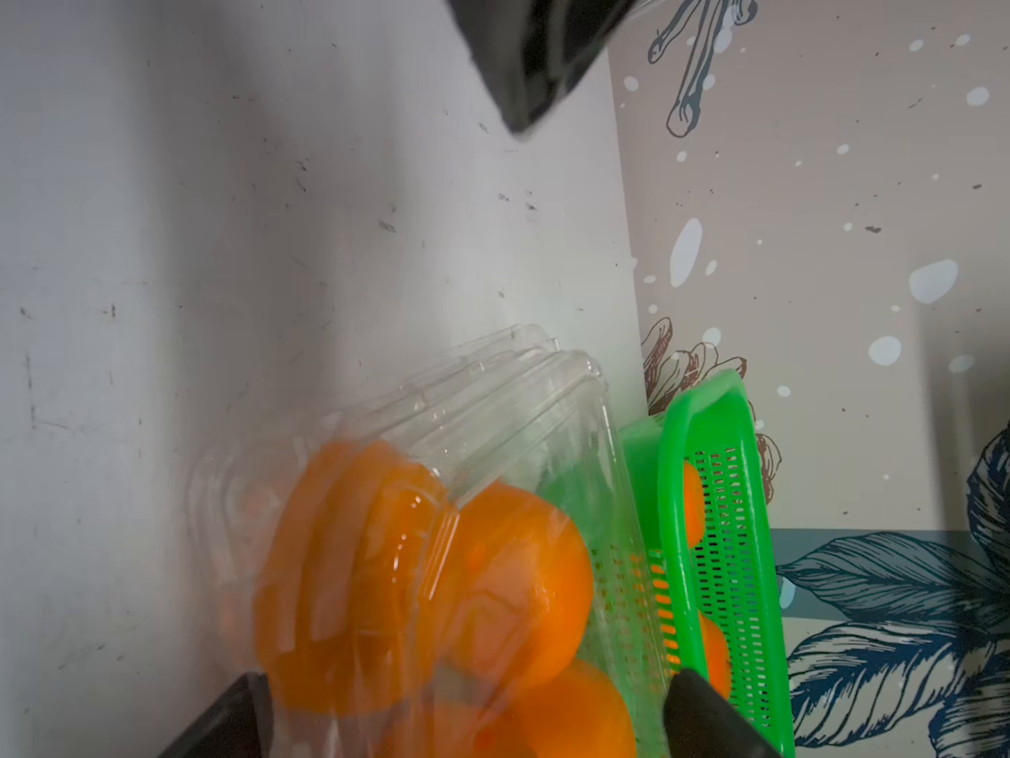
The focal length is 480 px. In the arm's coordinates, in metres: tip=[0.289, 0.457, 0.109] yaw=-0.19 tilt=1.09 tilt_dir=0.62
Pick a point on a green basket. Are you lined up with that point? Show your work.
Green basket: at (718, 579)
Where the gripper would land if lowered vertically: (235, 637)
Error right in the image: about 0.428 m
Error up in the image: about 0.000 m
Image right, in the arm's axes = (cos(yaw), sin(yaw)) = (cos(-0.19), sin(-0.19)) = (0.982, -0.189)
Image up, in the arm's axes = (-sin(yaw), cos(yaw)) = (0.189, 0.982)
Move = error right * image right + error up * image up = 0.428 * (0.982, -0.189) + 0.000 * (0.189, 0.982) = (0.420, -0.081) m
Target = tip + move = (0.289, 0.457) + (0.420, -0.081) = (0.709, 0.376) m
Distance to move = sqrt(0.420^2 + (-0.081)^2) = 0.428 m
Lined up (within 0.02 m)? 0.428 >= 0.02, so no
